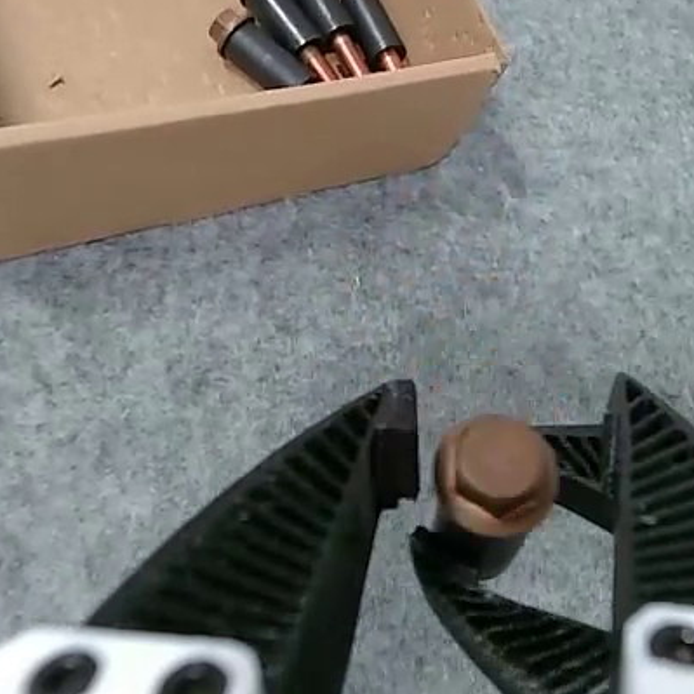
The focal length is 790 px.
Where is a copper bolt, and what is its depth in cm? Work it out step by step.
Location: (494, 465)
Edges: (435, 476), (557, 476)
Size in the image = 557 - 435 = 122 px
Real size ≈ 2.0 cm
Depth = focal length × real size / size in the image = 790 × 2.0 / 122 = 13.0 cm
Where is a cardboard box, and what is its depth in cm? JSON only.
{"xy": [54, 98], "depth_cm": 31.4}
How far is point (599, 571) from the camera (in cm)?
28.1
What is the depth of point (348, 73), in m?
0.327
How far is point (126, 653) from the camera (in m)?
0.075
